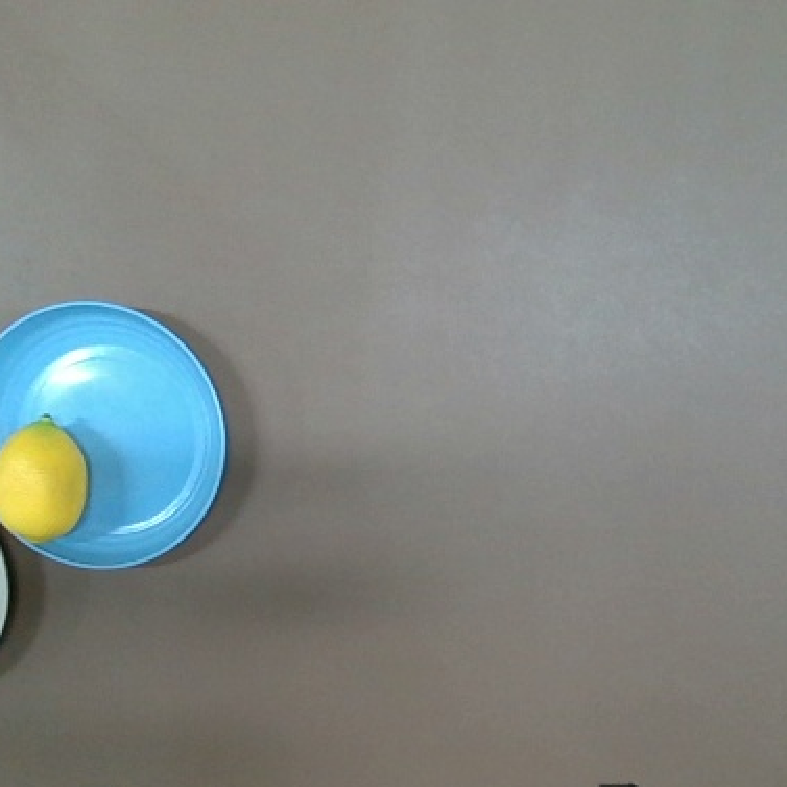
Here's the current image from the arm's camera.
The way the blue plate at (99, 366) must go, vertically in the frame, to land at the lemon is down.
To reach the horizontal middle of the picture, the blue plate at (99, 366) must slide right.
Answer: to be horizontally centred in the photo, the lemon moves right.
